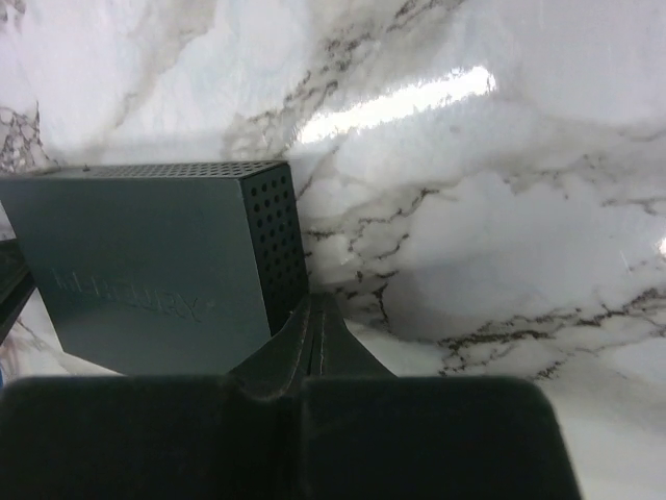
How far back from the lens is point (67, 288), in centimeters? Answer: 19.2 centimeters
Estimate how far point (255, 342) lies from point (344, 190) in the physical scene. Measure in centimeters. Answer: 6.0 centimeters
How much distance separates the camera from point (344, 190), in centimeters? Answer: 13.0 centimeters
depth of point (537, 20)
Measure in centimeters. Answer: 9.0 centimeters
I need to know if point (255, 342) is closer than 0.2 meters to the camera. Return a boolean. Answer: true
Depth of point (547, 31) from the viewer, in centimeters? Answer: 9.0 centimeters
